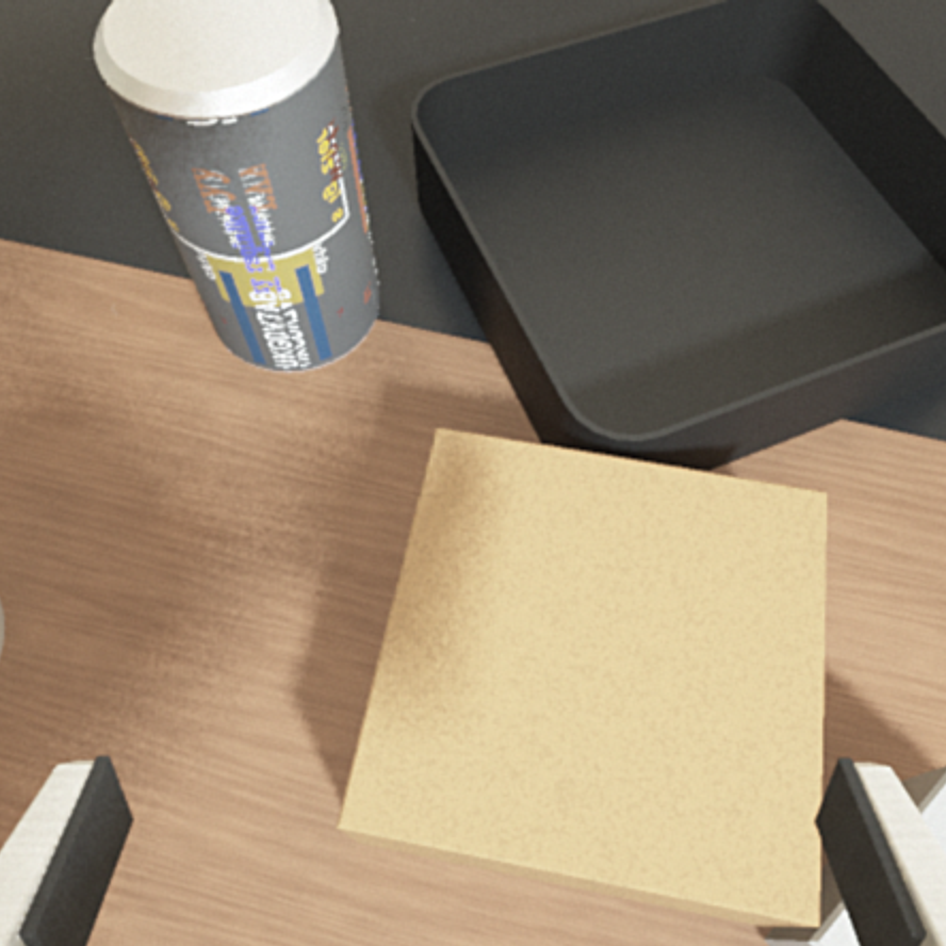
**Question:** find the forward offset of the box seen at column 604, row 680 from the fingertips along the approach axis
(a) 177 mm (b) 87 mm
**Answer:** b

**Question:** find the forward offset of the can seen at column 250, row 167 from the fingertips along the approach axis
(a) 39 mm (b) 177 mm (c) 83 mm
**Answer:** b

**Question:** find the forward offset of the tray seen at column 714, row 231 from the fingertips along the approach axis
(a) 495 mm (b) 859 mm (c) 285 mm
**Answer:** c

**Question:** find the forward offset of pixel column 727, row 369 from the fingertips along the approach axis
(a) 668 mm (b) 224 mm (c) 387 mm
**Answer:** b

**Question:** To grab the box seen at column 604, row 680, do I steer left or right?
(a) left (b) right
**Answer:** b

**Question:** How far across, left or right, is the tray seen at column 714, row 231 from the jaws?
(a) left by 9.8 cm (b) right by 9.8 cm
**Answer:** b

